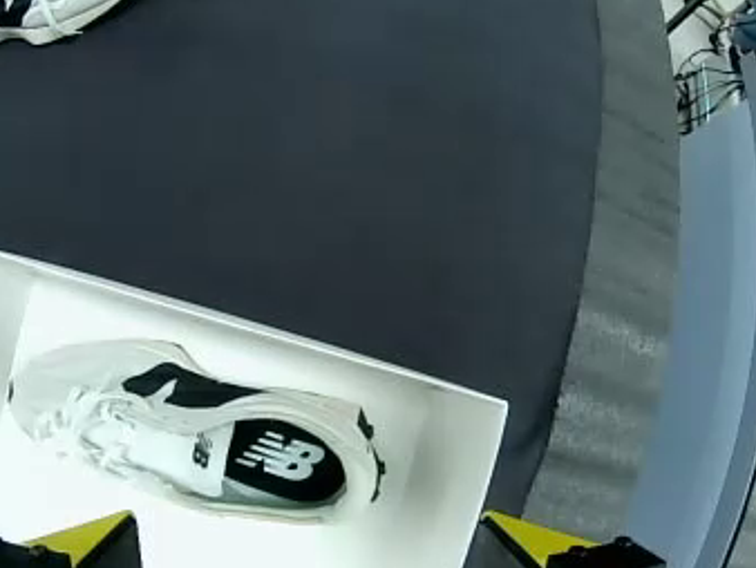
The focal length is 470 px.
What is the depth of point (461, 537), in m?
0.238
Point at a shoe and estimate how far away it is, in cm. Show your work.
Pixel: (128, 408)
Edge pixels: (174, 497), (214, 378)
Apparent size = √((214 - 174)² + (497 - 378)²) = 126 px
True size ≈ 8.4 cm
Depth = focal length · true size / apparent size = 470 · 8.4 / 126 = 31.3 cm
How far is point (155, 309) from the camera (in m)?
0.373
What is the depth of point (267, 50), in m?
0.391
